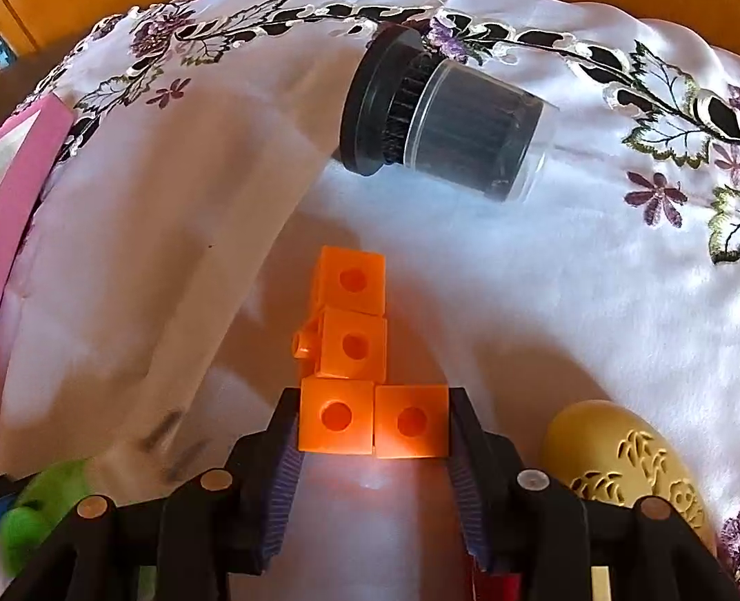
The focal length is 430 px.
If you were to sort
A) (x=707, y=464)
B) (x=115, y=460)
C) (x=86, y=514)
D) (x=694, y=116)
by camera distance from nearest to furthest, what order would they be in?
(x=86, y=514) < (x=707, y=464) < (x=115, y=460) < (x=694, y=116)

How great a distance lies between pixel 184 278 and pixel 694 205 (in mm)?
211

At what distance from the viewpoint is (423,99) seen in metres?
0.123

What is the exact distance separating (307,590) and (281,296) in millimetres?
99

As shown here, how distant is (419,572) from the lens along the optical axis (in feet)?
0.343

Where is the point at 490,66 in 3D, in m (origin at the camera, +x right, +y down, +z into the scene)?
(0.060, -0.116, 0.182)

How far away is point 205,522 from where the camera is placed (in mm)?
66

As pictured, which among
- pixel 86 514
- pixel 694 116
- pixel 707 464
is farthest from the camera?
pixel 694 116

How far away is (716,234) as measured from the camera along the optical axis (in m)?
0.129

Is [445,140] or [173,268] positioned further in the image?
[173,268]

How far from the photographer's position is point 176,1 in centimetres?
30.8

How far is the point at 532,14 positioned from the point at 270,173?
187 millimetres

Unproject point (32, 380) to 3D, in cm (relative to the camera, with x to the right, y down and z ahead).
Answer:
(-15.4, 3.8, 14.6)

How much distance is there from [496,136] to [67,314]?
191 mm

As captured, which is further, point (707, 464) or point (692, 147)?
point (692, 147)

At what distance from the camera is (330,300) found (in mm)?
122

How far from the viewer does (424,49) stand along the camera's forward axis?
130 millimetres

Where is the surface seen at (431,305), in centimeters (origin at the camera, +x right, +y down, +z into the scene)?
(2.0, 0.2, 13.9)

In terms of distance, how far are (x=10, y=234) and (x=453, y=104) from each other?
9.69 inches

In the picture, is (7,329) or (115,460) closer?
(115,460)

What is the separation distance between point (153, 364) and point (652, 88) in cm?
26.3

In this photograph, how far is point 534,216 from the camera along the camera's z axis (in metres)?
0.146

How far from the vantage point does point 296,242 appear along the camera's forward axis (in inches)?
6.09
